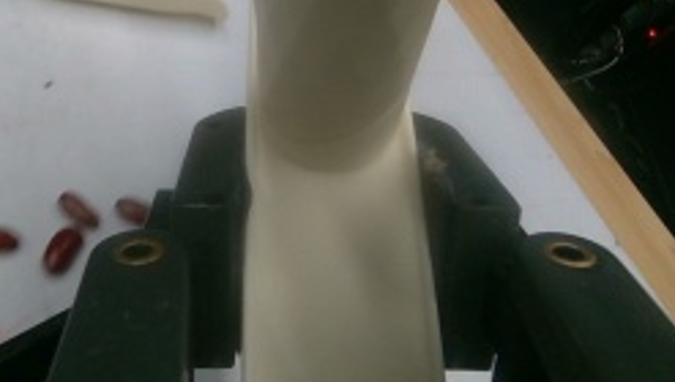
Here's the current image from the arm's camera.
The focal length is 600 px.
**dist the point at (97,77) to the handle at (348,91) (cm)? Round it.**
16cm.

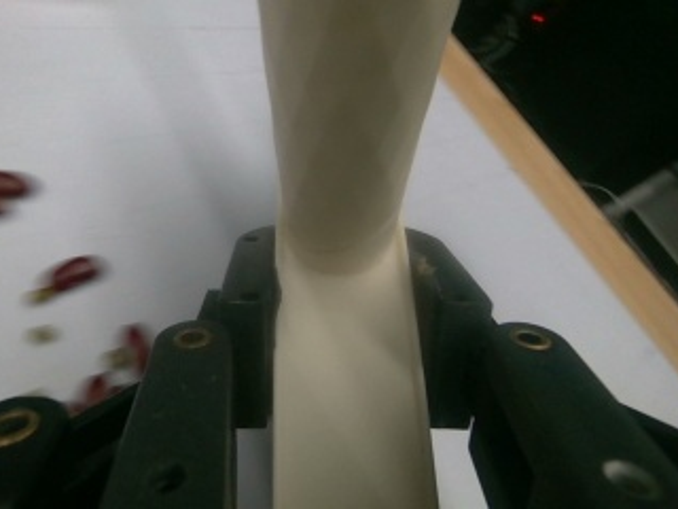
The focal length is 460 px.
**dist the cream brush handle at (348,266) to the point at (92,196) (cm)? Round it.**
10cm.

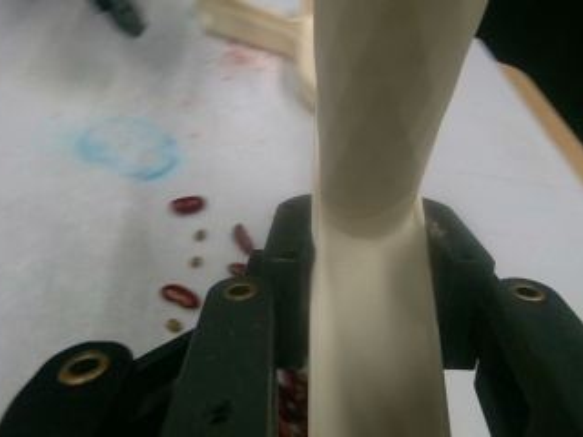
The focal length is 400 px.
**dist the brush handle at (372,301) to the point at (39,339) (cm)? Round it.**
13cm.

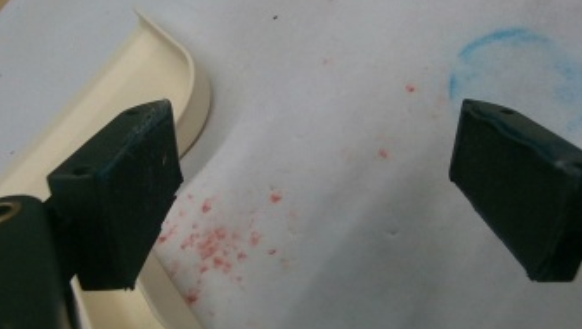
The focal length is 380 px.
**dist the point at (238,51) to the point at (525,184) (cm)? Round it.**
15cm.

